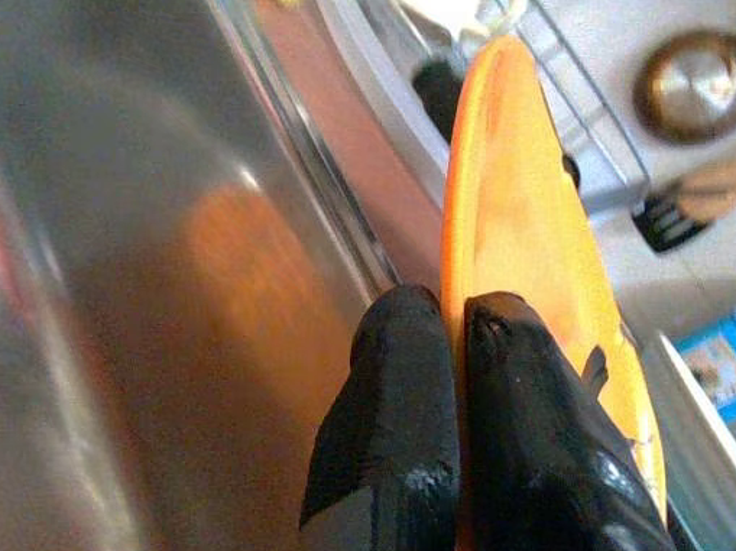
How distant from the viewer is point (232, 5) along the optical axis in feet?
0.89

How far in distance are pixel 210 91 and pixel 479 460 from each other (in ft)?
0.72

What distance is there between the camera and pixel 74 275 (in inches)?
11.12

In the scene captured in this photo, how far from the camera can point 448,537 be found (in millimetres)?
64

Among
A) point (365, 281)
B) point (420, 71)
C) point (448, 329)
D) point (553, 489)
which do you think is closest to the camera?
point (553, 489)

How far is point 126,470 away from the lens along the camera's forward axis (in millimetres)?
258

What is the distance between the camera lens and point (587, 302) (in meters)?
0.22

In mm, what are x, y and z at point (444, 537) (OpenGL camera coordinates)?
(8, -29, -64)

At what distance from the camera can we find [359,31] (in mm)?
394

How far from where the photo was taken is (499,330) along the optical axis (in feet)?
0.25

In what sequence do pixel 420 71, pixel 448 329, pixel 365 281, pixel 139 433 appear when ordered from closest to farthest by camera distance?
pixel 448 329
pixel 365 281
pixel 139 433
pixel 420 71

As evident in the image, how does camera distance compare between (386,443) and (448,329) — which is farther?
(448,329)

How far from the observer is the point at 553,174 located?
189 mm

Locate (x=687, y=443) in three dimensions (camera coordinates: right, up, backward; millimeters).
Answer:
(188, -99, -334)

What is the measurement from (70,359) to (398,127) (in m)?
0.22

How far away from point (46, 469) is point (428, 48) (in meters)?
0.37

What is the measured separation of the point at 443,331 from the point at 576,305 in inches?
5.88

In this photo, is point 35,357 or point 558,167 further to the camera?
point 35,357

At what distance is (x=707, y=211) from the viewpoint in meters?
0.68

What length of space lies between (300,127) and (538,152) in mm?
113

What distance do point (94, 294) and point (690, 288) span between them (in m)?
0.70

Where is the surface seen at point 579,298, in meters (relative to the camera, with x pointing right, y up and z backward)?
(0.079, -0.009, -0.214)

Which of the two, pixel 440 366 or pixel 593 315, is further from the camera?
pixel 593 315
